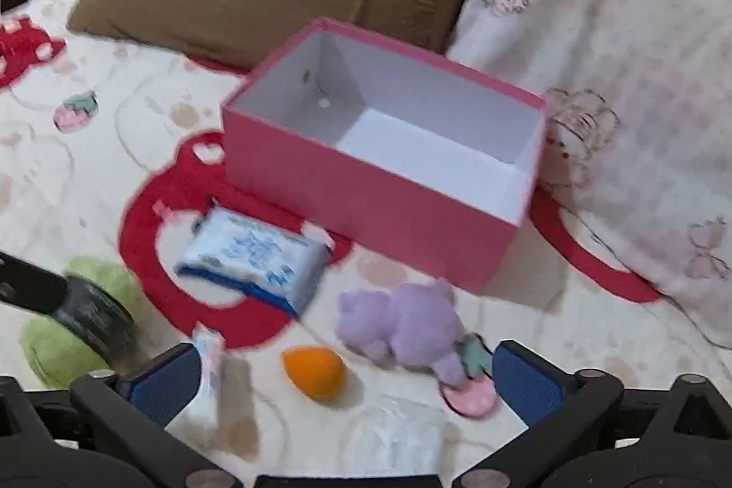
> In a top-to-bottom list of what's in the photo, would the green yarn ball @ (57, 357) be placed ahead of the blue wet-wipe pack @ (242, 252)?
no
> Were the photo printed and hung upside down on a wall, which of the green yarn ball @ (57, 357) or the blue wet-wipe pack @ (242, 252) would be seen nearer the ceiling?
the green yarn ball
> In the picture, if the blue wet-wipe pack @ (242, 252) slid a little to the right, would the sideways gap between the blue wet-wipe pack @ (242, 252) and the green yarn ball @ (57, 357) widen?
yes
